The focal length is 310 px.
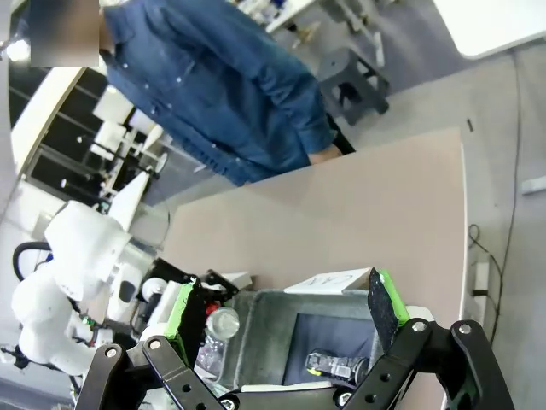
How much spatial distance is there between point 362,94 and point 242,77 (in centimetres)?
133.8

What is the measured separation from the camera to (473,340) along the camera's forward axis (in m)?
0.08

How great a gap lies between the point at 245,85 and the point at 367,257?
0.48 m

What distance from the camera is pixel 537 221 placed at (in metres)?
0.97

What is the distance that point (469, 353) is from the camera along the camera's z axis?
0.251 ft

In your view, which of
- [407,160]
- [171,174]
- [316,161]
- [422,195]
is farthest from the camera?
[171,174]

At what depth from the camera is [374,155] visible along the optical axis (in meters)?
0.66

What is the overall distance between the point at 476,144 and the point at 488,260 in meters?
0.60

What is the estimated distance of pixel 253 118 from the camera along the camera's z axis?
2.502 ft

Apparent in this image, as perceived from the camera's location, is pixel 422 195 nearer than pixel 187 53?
Yes

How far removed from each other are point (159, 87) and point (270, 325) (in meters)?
0.60

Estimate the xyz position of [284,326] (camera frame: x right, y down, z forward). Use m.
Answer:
(0.024, 0.239, 0.614)

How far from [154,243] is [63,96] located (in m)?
3.95

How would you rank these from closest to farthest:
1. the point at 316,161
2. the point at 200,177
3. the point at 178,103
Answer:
the point at 178,103 < the point at 316,161 < the point at 200,177

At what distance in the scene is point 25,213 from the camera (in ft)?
14.73

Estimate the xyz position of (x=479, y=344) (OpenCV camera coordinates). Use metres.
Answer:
(0.067, 0.043, 0.079)

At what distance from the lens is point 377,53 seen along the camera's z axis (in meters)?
2.09

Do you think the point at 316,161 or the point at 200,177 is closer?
the point at 316,161

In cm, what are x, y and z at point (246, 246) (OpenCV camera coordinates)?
(-7.6, 10.0, 87.0)

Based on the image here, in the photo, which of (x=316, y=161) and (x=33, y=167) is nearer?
(x=316, y=161)

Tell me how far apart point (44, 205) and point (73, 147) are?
1.26 meters

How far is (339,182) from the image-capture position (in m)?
0.70

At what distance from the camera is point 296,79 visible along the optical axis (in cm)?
67.5
